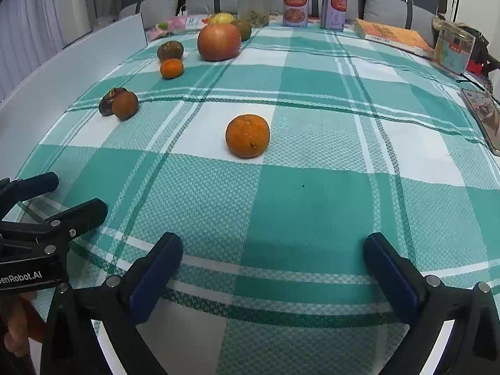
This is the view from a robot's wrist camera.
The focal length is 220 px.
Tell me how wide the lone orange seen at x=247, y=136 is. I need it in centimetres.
roughly 3.2 cm
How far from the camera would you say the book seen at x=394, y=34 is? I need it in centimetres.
About 42.0 cm from the camera.
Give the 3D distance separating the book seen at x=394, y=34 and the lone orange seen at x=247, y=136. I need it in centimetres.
About 56.4 cm.
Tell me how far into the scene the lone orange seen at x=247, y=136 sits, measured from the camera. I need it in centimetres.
About 14.2 cm.
